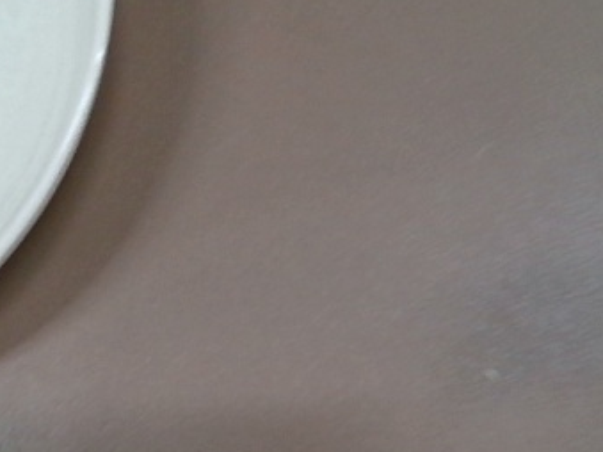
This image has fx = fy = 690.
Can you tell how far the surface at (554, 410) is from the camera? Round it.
Approximately 16 centimetres.
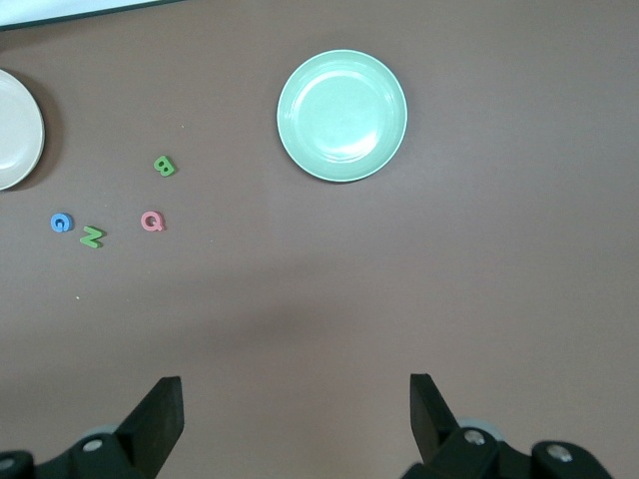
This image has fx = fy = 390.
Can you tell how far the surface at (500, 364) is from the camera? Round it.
Approximately 63 centimetres.
